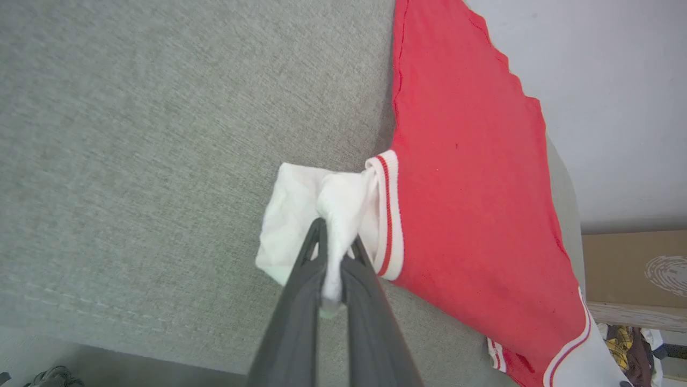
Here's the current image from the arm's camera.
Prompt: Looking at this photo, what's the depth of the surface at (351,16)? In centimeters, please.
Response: About 17.7 cm.

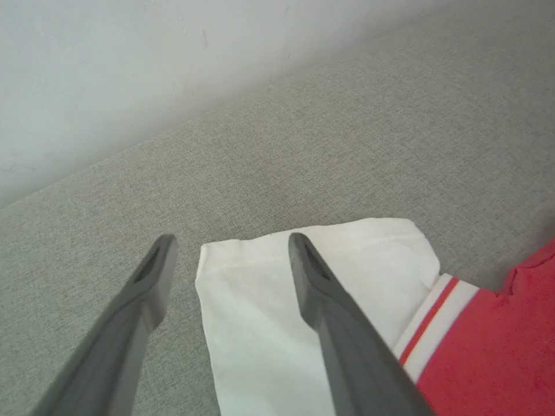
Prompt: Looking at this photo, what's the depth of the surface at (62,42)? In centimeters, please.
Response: About 23.4 cm.

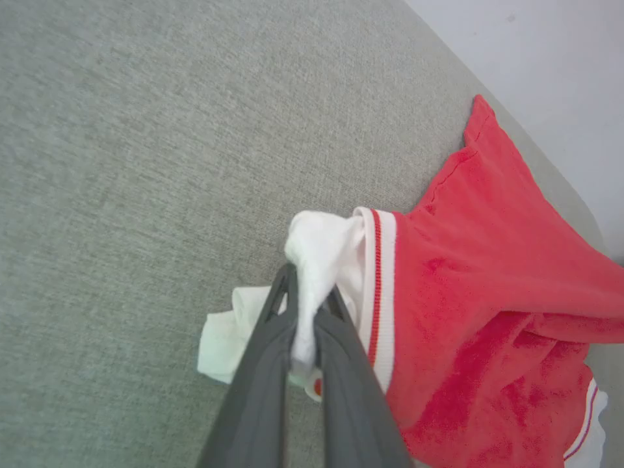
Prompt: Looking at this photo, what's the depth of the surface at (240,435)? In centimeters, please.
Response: About 5.3 cm.

